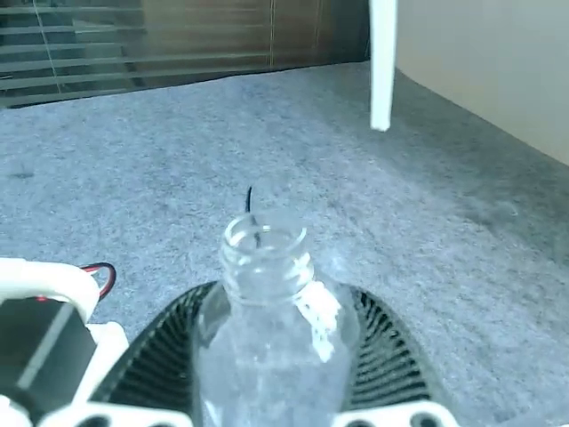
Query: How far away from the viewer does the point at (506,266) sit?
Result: about 33 cm
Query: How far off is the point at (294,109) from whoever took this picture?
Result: about 56 cm
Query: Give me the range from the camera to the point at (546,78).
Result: about 48 cm
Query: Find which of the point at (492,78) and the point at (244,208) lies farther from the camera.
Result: the point at (492,78)
